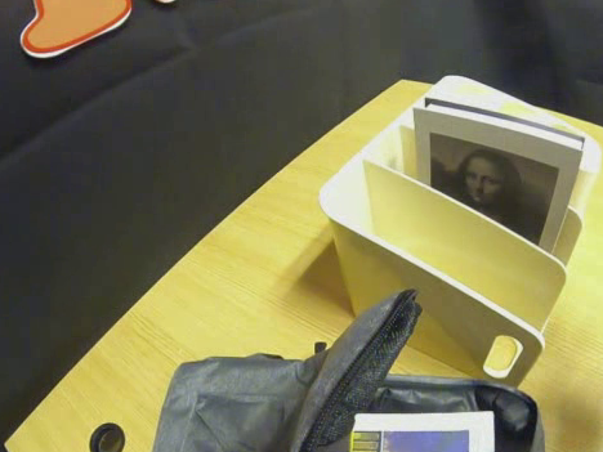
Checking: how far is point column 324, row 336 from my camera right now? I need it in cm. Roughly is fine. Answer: 47 centimetres.
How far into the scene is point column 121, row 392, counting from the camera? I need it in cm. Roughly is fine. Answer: 43 centimetres.
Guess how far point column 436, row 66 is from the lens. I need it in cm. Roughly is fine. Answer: 89 centimetres.
